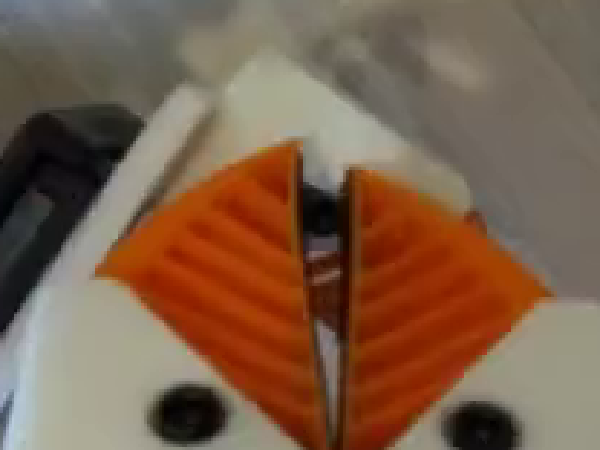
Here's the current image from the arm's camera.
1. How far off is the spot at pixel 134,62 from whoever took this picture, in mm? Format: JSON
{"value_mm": 381}
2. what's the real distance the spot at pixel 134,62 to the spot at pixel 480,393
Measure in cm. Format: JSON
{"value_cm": 26.3}
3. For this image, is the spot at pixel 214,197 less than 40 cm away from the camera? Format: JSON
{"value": true}
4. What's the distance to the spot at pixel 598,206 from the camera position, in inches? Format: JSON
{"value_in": 14.3}
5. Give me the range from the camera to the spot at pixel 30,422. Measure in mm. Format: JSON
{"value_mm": 140}
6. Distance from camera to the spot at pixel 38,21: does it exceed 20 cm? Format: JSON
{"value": true}
